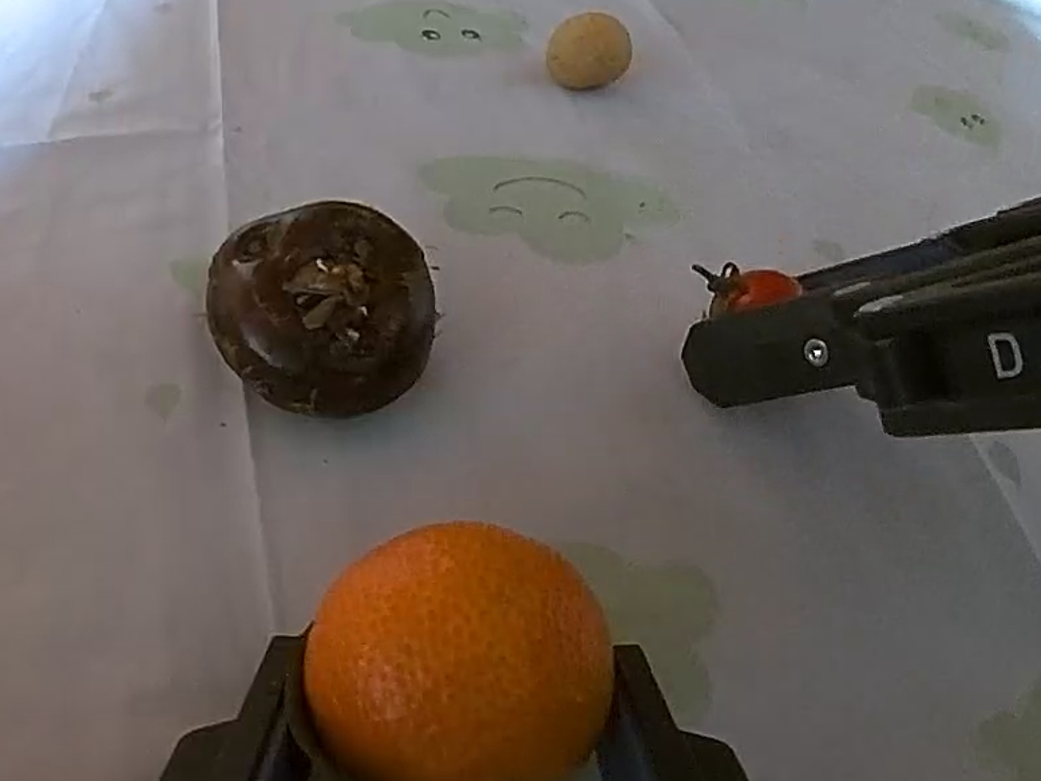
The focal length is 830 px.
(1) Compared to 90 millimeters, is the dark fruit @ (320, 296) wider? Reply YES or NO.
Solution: NO
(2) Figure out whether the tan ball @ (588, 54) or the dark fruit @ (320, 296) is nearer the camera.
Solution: dark fruit
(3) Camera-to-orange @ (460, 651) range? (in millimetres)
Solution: 93
